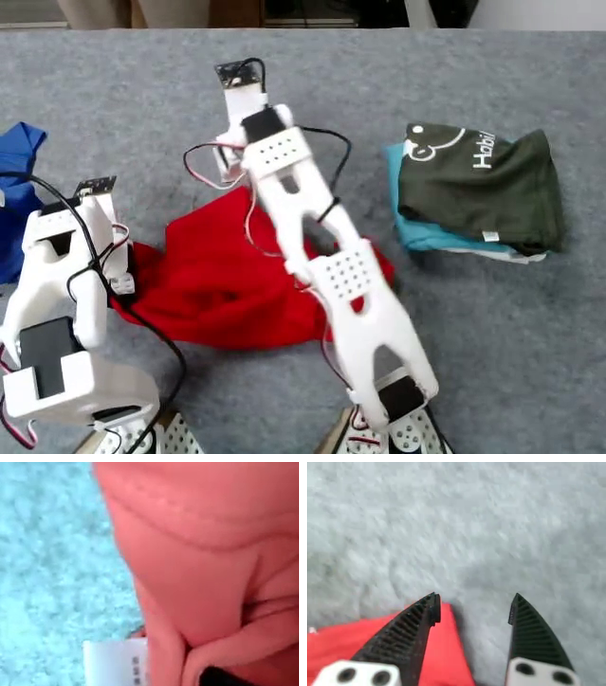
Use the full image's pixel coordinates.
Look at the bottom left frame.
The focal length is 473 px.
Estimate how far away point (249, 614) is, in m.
0.125
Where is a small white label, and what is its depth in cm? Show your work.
Pixel: (115, 675)
Opposite edges: (84, 677), (146, 674)
Size in the image = √((146 − 84)² + (677 − 674)²) = 62 px
True size ≈ 1.4 cm
Depth = focal length × true size / size in the image = 473 × 1.4 / 62 = 10.7 cm
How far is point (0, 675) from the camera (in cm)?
14.5
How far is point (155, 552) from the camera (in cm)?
11.0
